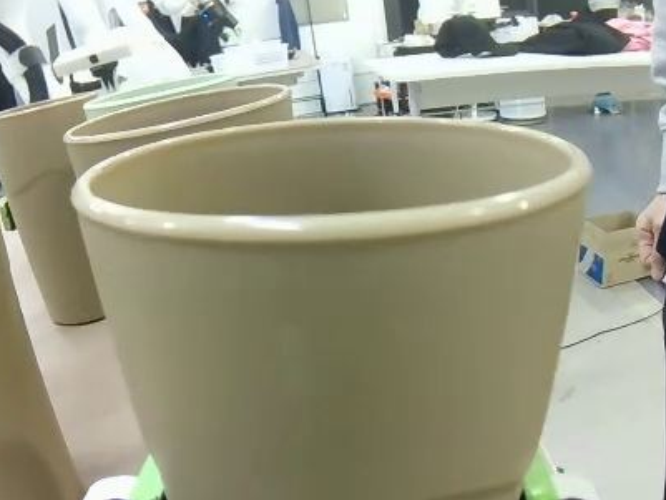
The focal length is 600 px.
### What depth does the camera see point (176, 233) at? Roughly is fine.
6 cm

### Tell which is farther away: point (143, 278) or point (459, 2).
Point (459, 2)

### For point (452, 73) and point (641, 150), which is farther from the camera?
Point (641, 150)

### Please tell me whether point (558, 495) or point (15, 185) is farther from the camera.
Point (15, 185)

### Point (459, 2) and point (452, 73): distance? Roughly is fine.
413 cm

